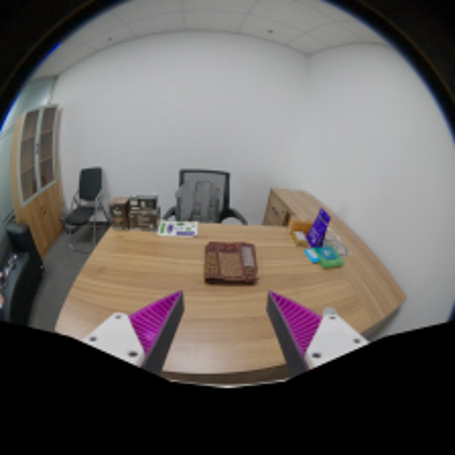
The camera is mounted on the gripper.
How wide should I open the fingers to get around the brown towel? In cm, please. 18.7
